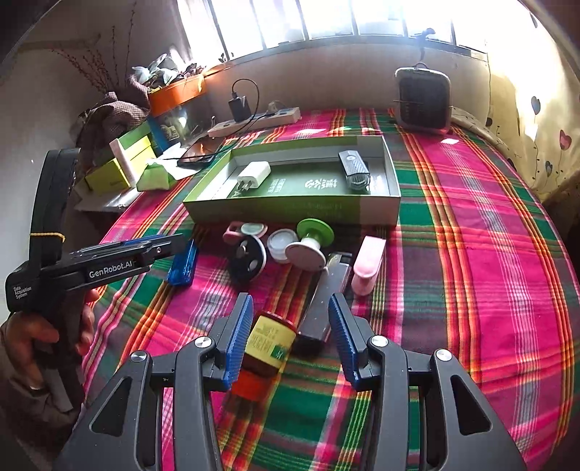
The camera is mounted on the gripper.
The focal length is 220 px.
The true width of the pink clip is 1.9 centimetres.
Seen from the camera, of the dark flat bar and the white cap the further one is the white cap.
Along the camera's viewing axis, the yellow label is 12.3 centimetres out.
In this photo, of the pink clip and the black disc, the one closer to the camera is the pink clip.
